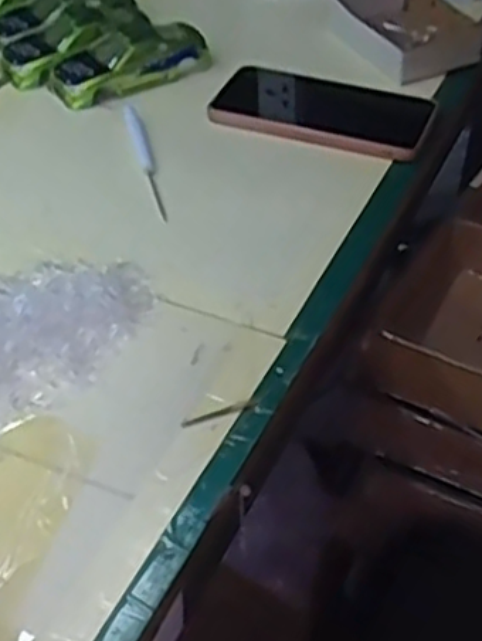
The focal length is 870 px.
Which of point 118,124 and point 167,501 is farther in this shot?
point 118,124

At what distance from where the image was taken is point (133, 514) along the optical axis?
1.340ft

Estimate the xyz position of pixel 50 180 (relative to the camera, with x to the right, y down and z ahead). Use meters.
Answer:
(-0.131, -0.095, 0.612)

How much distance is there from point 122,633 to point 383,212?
33.7cm

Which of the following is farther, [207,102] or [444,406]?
[207,102]

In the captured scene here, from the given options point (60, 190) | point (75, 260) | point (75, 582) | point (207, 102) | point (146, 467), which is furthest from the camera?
point (207, 102)

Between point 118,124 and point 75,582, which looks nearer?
point 75,582

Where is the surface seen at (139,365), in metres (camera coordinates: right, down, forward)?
(-0.055, 0.025, 0.477)

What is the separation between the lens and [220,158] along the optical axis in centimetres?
62.5

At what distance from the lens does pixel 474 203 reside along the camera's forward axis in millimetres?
803

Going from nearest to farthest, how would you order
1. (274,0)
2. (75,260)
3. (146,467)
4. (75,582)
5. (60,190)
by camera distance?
(75,582) < (146,467) < (75,260) < (60,190) < (274,0)

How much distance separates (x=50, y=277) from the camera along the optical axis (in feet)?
1.746

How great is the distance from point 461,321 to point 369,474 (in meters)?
0.127

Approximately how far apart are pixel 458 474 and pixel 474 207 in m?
0.313

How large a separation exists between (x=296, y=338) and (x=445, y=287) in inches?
7.25

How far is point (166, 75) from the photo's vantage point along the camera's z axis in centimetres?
69.9

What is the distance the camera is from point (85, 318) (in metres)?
0.496

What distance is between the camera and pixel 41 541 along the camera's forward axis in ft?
1.300

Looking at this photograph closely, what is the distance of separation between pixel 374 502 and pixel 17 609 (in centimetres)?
31.5

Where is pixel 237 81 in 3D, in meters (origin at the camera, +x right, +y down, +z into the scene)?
(-0.003, -0.180, 0.683)

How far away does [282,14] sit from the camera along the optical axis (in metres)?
0.787

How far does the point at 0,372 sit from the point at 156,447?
0.099 m

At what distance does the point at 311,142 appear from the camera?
25.21 inches
